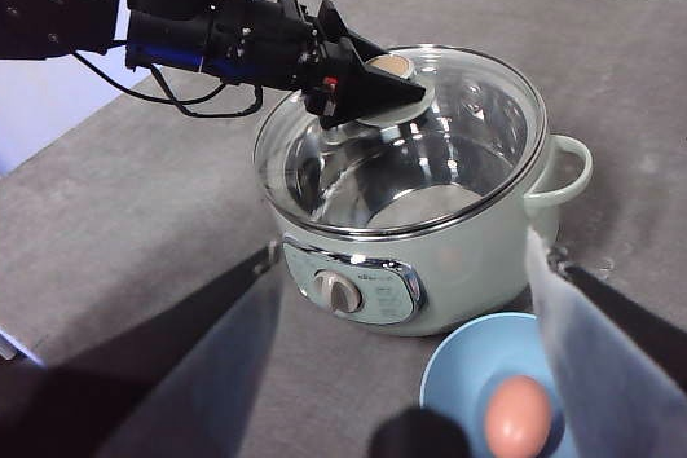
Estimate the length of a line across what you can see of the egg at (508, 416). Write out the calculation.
True span ~ 4.4 cm
Opposite edges: (484, 416), (553, 416)
Span in the image = 553 - 484 = 69 px
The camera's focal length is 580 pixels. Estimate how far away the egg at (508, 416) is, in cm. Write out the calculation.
Distance = focal length * true span / span in the image = 580 * 4.4 / 69 = 37.0 cm
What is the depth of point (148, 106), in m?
0.851
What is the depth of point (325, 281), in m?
0.415
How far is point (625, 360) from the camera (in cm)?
8.9
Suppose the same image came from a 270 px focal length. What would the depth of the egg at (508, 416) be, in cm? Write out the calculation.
Distance = focal length * true span / span in the image = 270 * 4.4 / 69 = 17.2 cm
